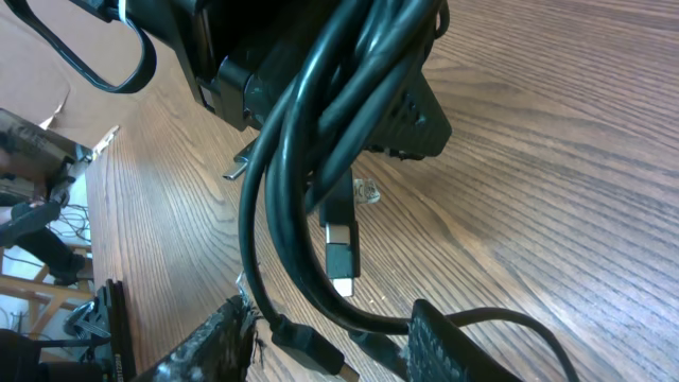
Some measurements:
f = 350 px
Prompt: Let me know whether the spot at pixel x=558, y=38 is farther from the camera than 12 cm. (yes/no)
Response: yes

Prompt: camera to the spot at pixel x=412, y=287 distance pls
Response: Around 26.8 cm.

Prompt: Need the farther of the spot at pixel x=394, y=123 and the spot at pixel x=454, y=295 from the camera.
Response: The spot at pixel x=454, y=295 sits farther back.

